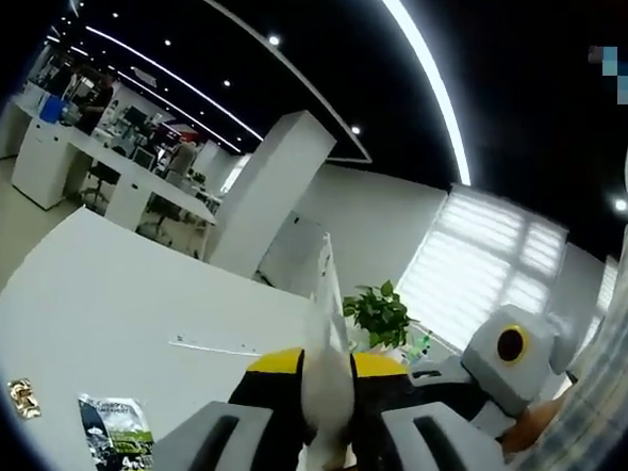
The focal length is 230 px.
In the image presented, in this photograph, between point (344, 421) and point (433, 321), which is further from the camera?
point (433, 321)

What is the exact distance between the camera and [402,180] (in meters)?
2.904

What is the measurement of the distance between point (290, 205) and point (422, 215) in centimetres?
167.5

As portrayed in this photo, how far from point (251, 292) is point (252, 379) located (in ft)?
3.201

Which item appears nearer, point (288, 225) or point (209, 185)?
point (288, 225)

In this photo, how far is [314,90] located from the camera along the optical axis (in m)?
2.185

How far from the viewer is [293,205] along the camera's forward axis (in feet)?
9.638

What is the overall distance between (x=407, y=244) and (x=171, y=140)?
14.965 ft

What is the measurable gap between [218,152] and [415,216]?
15.785 ft

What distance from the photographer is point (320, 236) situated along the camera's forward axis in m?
3.320

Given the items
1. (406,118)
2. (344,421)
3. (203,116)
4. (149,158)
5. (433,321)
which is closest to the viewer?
(344,421)

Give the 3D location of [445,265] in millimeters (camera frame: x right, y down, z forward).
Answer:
(1403, 312, 2097)

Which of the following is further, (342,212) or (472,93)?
(342,212)

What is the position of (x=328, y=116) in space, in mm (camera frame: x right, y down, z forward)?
(181, -1632, 2781)

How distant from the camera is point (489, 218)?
1926 mm

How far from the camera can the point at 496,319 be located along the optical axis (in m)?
0.114

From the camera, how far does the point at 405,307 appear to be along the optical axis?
0.977 meters

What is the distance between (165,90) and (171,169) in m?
3.020

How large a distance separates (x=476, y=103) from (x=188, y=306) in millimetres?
2399

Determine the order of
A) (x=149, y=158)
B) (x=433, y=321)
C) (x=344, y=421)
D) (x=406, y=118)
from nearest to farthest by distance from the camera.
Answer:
(x=344, y=421) < (x=433, y=321) < (x=406, y=118) < (x=149, y=158)

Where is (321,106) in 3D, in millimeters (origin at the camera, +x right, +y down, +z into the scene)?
(90, -1756, 2689)

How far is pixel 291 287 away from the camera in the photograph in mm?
3233

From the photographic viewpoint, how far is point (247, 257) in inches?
108.68
